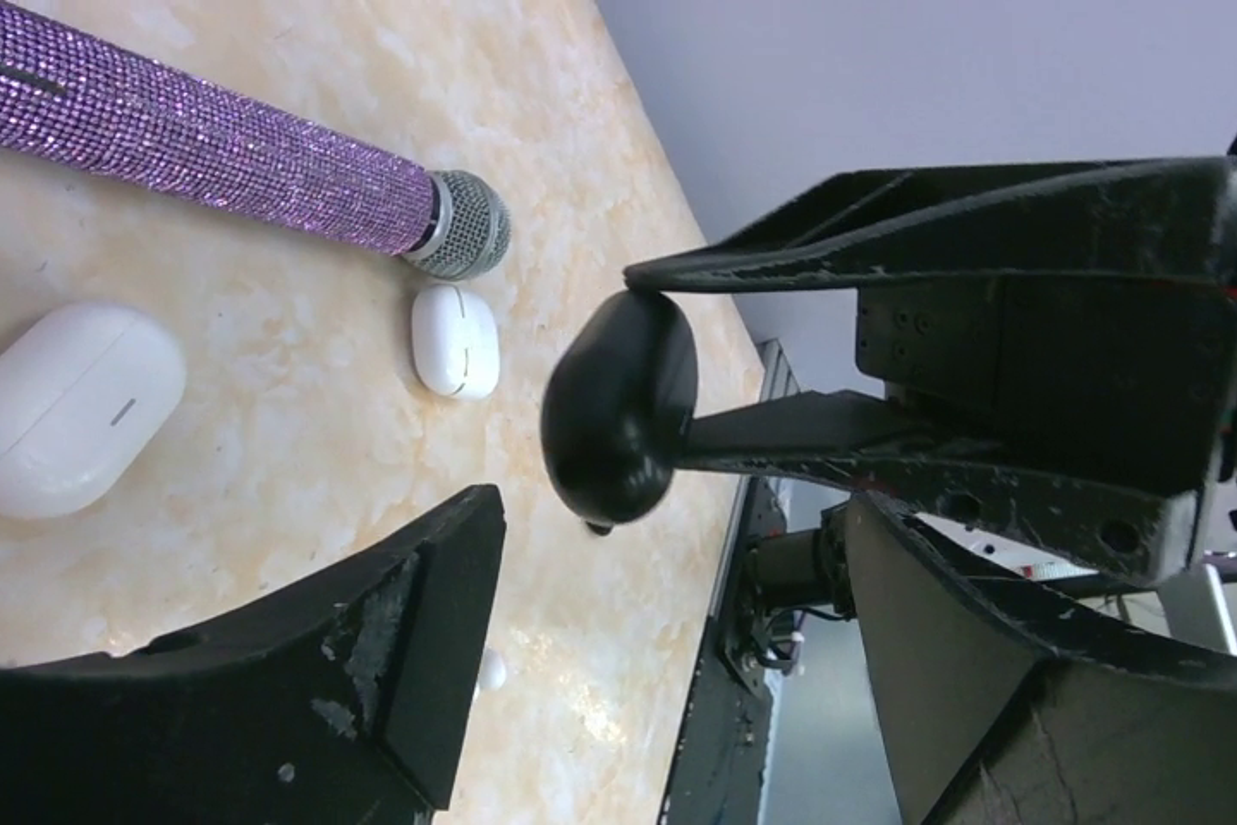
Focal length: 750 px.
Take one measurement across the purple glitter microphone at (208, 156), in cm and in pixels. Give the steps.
Actual size: about 3.7 cm
Opposite edges: (195, 201), (228, 90)
Size in the image = sqrt((228 - 195)^2 + (201 - 90)^2) = 116 px
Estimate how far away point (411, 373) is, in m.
0.338
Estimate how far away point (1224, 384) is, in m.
0.144
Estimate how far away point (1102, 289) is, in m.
0.161
